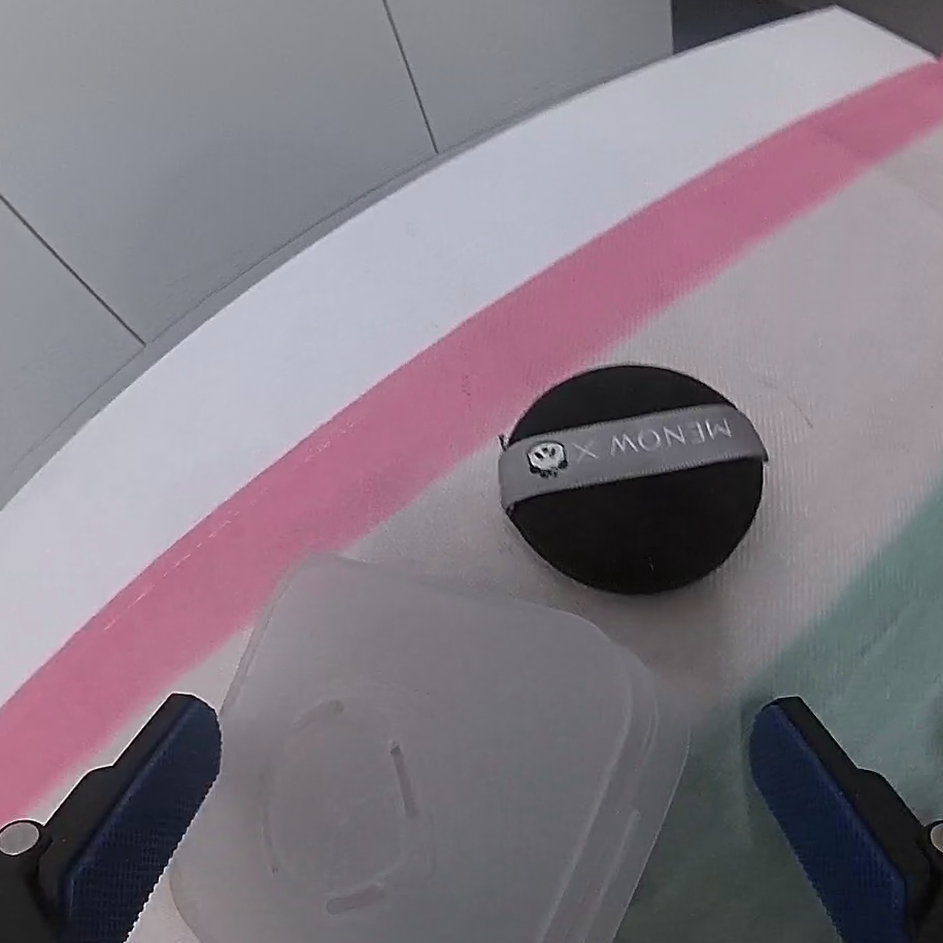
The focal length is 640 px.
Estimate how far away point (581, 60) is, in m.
0.73
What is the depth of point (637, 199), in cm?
17.1
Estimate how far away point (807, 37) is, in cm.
19.7
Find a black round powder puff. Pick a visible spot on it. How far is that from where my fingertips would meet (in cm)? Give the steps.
Where the fingertips would meet: pixel (482, 687), depth ≈ 13.1 cm
Black round powder puff: pixel (634, 485), depth ≈ 12.4 cm
Ahead = object depth − fingertip depth = 12.4 − 13.1 = -0.7 cm
Right of the fingertips ≈ 3.0 cm
Down from the fingertips ≈ -4.2 cm
Distance = √(ahead² + right² + down²) = √((-0.7)² + 3.0² + (-4.2)²) = 5.2 cm
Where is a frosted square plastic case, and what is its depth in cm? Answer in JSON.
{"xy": [428, 856], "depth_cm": 11.6}
